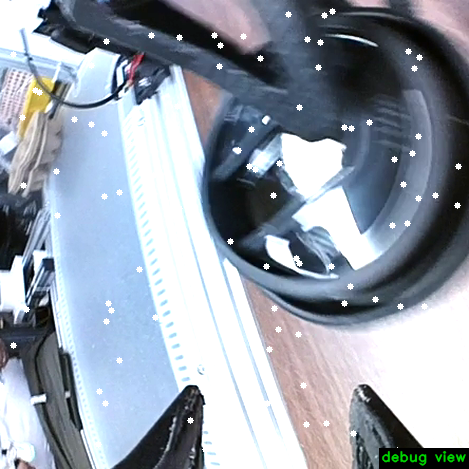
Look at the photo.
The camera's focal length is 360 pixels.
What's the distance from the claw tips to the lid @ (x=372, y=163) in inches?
2.8
